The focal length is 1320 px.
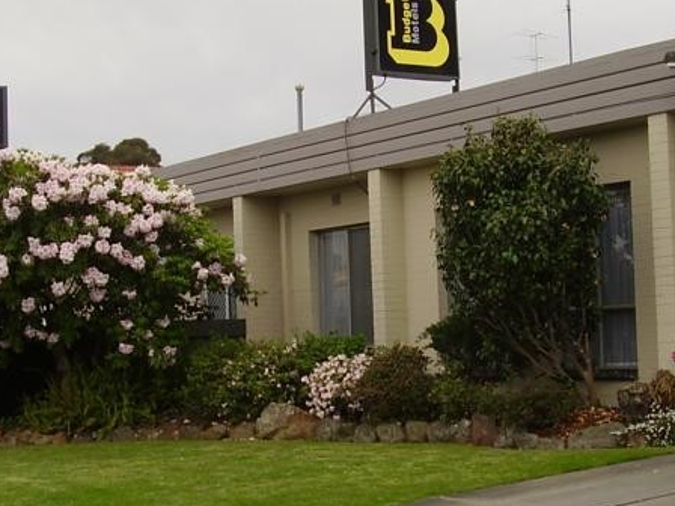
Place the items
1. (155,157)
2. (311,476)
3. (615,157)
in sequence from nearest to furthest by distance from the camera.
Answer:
(311,476) < (615,157) < (155,157)

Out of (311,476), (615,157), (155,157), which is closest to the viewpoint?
(311,476)

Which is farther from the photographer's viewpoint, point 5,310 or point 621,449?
point 5,310

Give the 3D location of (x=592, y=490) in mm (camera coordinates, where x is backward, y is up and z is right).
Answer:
(-10992, -1983, 2134)

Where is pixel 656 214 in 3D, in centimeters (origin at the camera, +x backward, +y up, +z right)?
(-1482, 43, 359)

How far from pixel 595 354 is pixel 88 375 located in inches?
286

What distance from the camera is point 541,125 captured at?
1582 centimetres

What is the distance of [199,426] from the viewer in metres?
18.2

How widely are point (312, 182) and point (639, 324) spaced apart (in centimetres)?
716

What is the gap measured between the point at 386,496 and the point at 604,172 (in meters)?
6.28

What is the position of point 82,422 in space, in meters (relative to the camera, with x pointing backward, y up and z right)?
(-18.51, -2.35, -3.54)

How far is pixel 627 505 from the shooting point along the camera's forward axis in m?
10.2

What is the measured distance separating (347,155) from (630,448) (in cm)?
807

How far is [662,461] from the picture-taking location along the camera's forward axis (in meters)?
12.2

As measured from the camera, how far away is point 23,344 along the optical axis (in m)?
18.3

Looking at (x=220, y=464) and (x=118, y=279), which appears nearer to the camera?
(x=220, y=464)

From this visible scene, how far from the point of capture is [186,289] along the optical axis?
60.5ft

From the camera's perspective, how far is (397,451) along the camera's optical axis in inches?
577

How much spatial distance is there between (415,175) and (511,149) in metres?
4.23

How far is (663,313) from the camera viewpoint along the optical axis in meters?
14.7

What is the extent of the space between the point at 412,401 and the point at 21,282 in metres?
5.47

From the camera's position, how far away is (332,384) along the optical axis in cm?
1681
